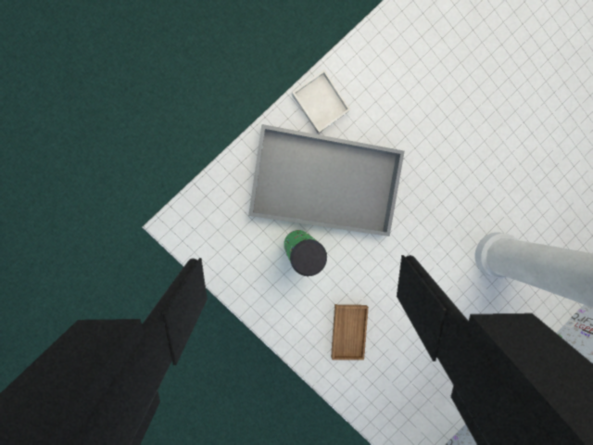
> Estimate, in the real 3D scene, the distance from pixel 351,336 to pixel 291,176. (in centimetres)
33
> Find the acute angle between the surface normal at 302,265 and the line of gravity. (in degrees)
1
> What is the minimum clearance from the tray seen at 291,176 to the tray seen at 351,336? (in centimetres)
14
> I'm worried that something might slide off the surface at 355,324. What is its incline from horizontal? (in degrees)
0
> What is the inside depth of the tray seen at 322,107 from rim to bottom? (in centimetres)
1
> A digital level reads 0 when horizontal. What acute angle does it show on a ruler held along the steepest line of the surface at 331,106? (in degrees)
0
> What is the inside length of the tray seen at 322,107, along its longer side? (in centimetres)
8
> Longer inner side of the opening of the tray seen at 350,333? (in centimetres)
10
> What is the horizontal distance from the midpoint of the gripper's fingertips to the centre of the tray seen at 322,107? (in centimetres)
22
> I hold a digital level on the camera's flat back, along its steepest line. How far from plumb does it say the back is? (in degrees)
82
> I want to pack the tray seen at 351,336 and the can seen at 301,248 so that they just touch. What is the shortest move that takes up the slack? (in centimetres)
11
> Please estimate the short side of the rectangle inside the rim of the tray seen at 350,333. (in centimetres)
6
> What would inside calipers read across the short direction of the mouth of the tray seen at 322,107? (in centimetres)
6
